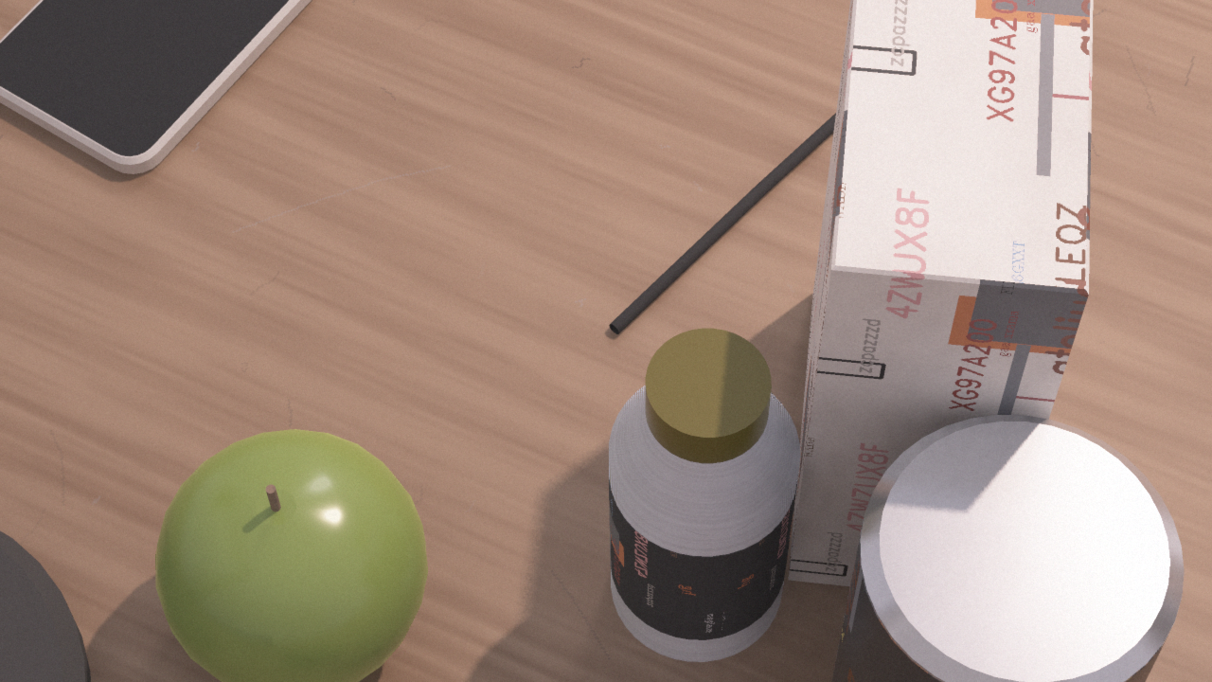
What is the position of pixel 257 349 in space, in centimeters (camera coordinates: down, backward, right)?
(0.3, -68.2, -10.3)

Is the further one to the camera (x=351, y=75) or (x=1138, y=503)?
(x=351, y=75)

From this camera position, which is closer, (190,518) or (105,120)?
(190,518)

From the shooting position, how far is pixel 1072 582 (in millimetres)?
521

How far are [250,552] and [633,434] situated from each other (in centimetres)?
10.1

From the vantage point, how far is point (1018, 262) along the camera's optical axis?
19.85 inches

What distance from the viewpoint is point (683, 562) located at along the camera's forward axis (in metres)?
0.577

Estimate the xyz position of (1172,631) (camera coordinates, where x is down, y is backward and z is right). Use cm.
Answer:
(8.0, -63.3, 15.6)

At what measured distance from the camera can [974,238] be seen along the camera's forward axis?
0.507 meters

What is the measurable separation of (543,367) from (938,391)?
0.545 ft

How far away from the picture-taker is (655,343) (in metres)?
0.682

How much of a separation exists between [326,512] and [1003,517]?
17.1cm

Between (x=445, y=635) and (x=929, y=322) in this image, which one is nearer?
(x=929, y=322)

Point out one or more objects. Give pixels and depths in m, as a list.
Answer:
- box (941, 242): 0.507 m

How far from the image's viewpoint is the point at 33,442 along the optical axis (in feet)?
2.188

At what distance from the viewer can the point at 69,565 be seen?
0.647 metres

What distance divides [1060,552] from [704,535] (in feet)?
0.290

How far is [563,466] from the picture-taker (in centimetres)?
66.1
